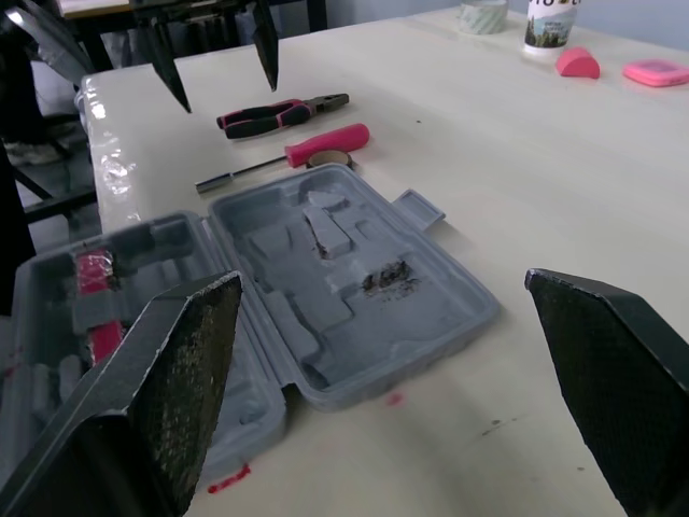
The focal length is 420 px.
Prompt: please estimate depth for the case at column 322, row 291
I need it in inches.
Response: 10.4

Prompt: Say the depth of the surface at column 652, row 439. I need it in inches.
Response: 2.4

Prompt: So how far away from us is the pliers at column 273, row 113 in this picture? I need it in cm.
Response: 47.4

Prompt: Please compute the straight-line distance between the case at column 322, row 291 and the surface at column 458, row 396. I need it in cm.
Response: 10.1

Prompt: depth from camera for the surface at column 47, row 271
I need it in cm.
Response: 29.4

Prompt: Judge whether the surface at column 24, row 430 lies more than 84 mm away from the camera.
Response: yes

